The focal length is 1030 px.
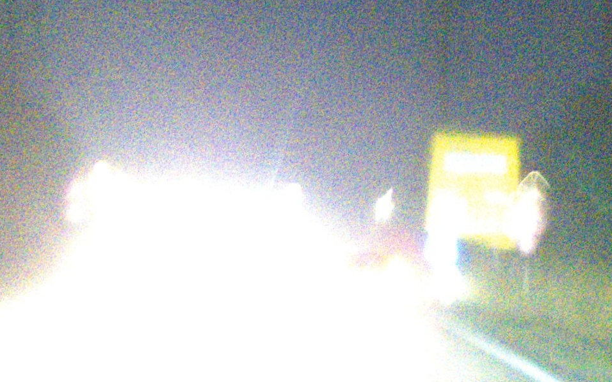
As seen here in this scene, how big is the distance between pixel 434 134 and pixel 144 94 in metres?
13.7

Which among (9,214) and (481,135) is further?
(481,135)

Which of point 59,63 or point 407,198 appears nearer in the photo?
point 59,63

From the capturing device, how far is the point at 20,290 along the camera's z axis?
3013 cm

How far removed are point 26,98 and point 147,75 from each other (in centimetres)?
338

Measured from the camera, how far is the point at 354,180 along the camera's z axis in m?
40.6

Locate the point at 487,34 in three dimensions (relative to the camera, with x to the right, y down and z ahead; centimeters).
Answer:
(707, -581, 4016)

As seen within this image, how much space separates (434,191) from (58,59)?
52.4ft

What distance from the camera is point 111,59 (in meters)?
30.9

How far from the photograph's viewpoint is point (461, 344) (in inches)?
1582

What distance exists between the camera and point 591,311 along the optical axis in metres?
24.7

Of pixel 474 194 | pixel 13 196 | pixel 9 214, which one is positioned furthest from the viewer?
pixel 474 194

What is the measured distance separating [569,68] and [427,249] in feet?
28.6

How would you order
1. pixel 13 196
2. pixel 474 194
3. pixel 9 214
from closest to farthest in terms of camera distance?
pixel 9 214 < pixel 13 196 < pixel 474 194

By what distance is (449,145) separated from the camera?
133ft

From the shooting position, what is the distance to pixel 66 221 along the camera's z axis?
30.6m

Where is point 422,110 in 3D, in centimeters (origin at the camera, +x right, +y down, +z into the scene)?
(458, -302, 4067)

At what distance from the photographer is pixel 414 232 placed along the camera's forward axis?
4056cm

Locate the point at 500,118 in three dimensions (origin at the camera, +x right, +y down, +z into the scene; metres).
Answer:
(7.68, -2.77, 40.52)

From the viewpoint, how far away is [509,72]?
40.3m

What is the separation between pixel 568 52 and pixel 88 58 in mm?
18629

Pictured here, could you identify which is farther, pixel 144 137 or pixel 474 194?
pixel 474 194

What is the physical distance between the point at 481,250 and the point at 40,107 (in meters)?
18.0
